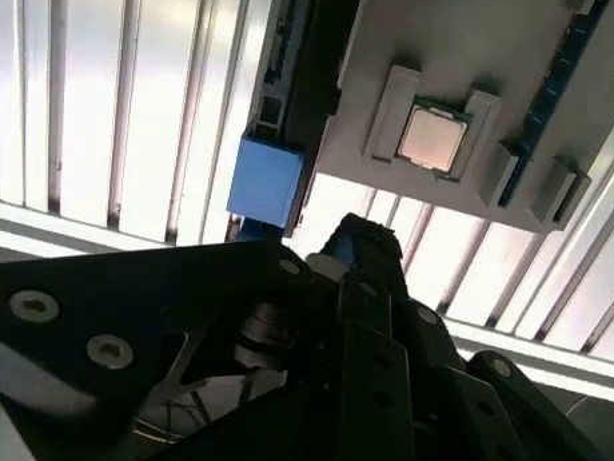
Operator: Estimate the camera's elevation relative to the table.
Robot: It's 32.3cm up.
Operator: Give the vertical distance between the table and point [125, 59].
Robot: Its height is 0.0cm.
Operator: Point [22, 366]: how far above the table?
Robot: It's 27.4cm up.
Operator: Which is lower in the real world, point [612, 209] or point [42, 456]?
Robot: Point [612, 209] is lower.
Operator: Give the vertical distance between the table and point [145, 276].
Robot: Its height is 24.7cm.
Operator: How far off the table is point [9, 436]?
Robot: Its height is 27.7cm.
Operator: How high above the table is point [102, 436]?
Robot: It's 27.5cm up.
